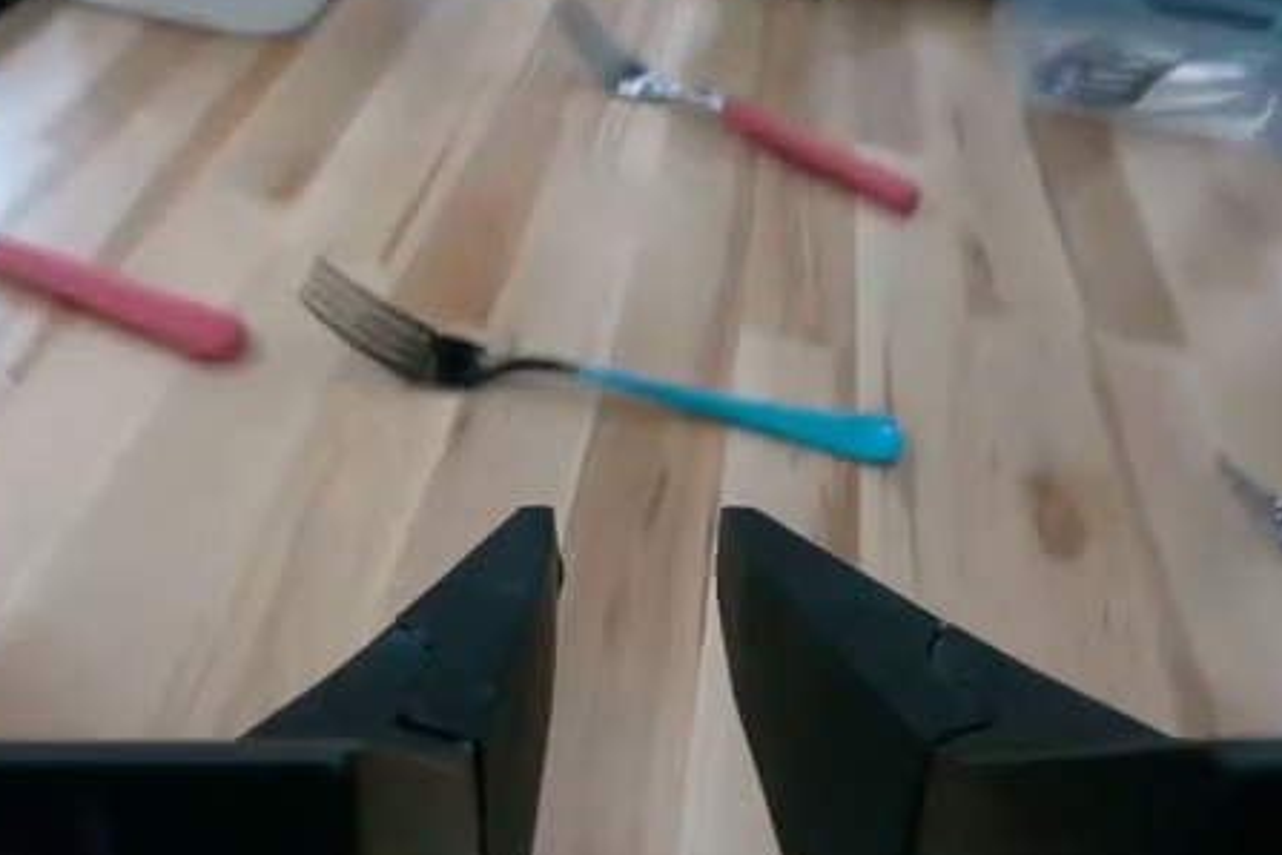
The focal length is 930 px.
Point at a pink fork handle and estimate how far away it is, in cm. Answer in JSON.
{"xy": [176, 322], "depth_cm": 30.3}
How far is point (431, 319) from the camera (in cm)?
32.6
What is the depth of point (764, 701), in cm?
8.8
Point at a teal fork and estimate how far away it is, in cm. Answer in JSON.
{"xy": [431, 357], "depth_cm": 30.7}
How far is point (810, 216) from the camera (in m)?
0.391
